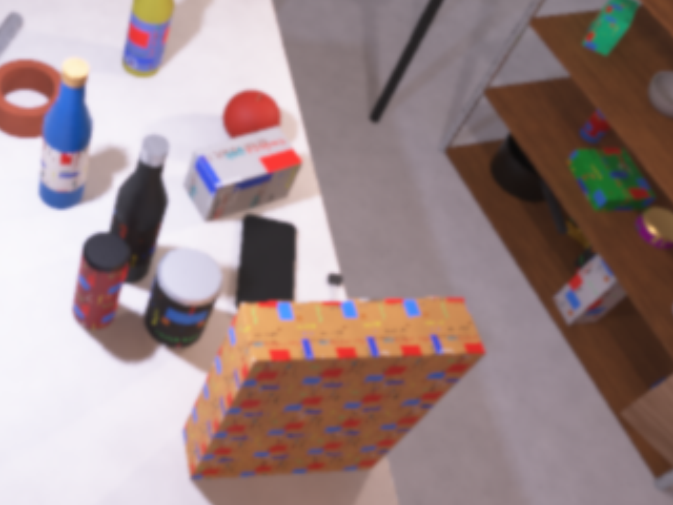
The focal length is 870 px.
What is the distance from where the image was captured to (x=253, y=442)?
89.2 cm

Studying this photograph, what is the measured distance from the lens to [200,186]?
1117mm

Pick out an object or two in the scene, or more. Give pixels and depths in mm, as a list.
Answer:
- bottle (141, 207): 936 mm
- box (324, 384): 803 mm
- can (181, 297): 941 mm

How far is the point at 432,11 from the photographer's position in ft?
6.66

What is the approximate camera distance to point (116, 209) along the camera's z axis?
95.5 centimetres

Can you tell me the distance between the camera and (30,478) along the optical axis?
0.89 metres

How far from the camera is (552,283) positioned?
2186 mm
